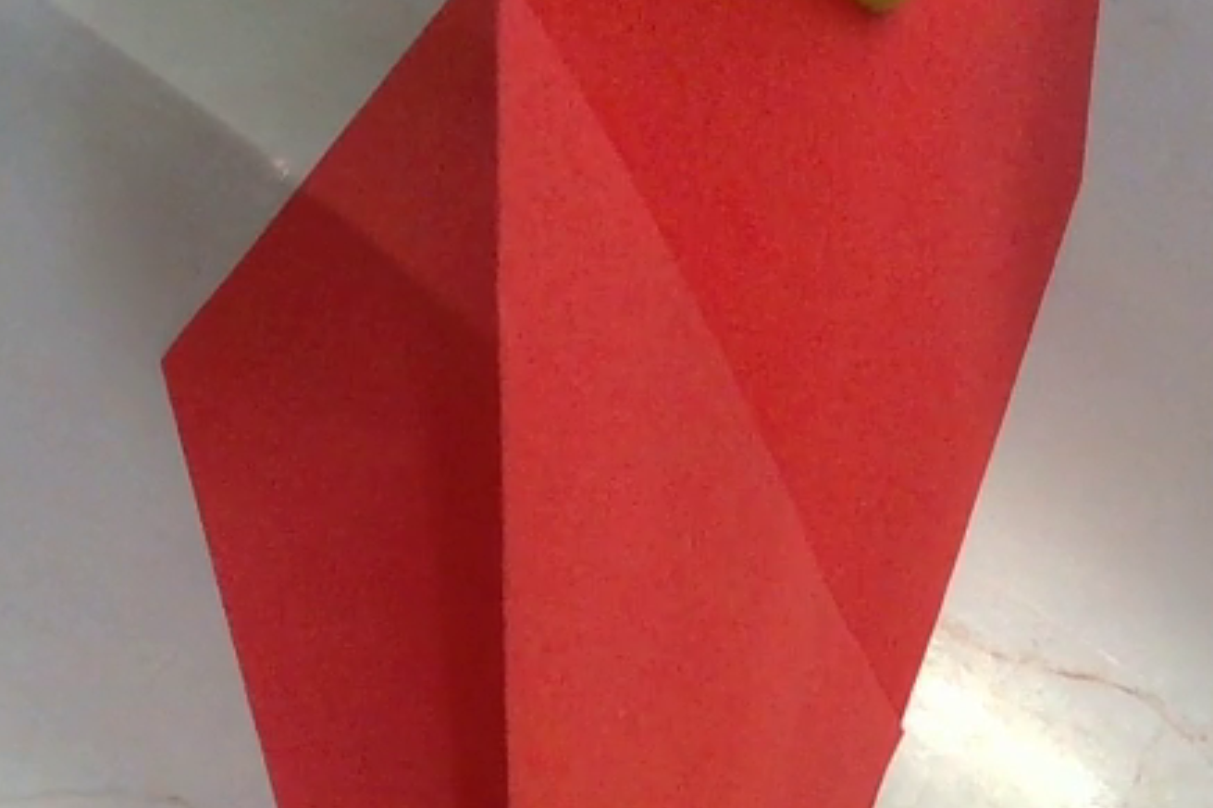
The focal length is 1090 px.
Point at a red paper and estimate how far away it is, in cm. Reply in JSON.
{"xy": [595, 401], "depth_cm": 7.9}
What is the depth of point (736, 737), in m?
0.096
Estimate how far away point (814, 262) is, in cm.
10.0
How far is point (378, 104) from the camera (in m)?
0.149
